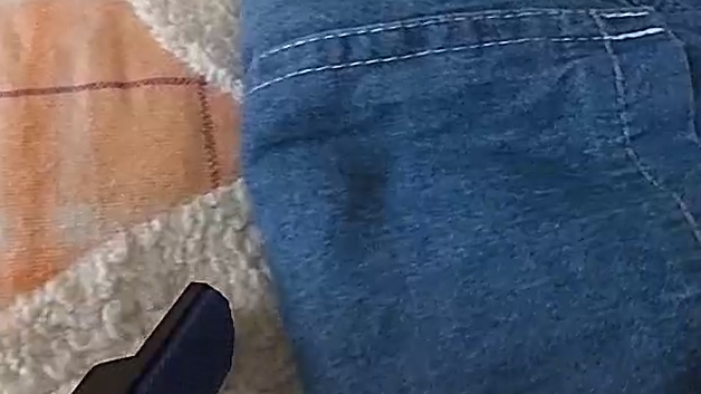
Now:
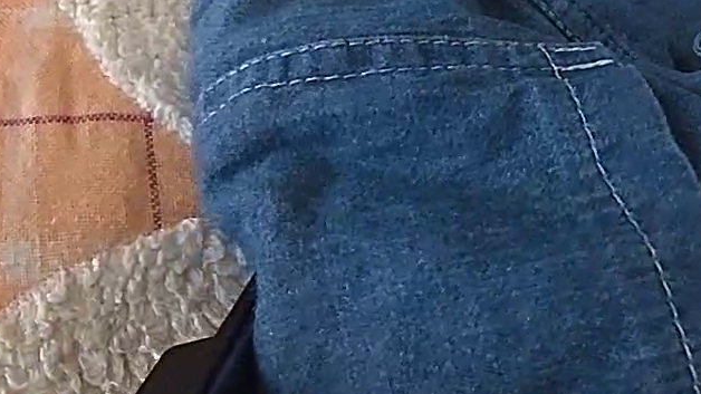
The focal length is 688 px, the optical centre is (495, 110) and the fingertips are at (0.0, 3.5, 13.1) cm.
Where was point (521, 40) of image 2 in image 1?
[574, 7]
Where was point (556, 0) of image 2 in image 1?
out of view
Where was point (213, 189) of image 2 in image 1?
[270, 157]
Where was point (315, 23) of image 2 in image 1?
[371, 1]
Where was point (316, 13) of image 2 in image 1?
out of view
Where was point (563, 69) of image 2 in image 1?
[613, 39]
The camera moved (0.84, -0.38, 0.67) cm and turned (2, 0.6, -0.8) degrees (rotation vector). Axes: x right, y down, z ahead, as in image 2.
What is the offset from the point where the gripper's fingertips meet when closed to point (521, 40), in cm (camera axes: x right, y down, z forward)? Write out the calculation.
In image 1: (574, 7)
Lens distortion: small
Without the rotation = (574, 7) rotated by (-2, -0.6, 0.8) degrees = (568, 33)
Shift in x = 568 − 521 = 47 px
Pixels from centre = 568 − 495 = 73 px
Depth = (focal length × move right − pixels from centre × move ahead) / shift = (688 × 0.84 − 73 × 0.67) / 47 = (577.92 − 48.91) / 47 = 529.01 / 47 = 11.3 cm
Right of the camera = (x − centre x) × depth / focal length = (521 − 495) × 11.3 / 688 = 0.4 cm
Down from the camera = (y − centre y) × depth / focal length = (40 − 110) × 11.3 / 688 = -1.1 cm
Offset = (right, down, depth) − fingertips = (0.4, -1.1, 11.3) − (0.0, 3.5, 13.1) = (0.4, -4.6, -1.8) cm
Is that point where the fingertips would close? no
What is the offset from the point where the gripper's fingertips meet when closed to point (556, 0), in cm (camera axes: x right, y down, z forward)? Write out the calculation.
In image 1: out of view, so can't triangulate
Depth by eye ≈ 13.8 cm
Right of the camera = (x − centre x) × depth / focal length = (556 − 495) × 13.8 / 688 = 1.2 cm
Down from the camera = (y − centre y) × depth / focal length = (0 − 110) × 13.8 / 688 = -2.2 cm
Offset = (right, down, depth) − fingertips = (1.2, -2.2, 13.8) − (0.0, 3.5, 13.1) = (1.2, -5.7, 0.7) cm
Is that point where the fingertips would close? no
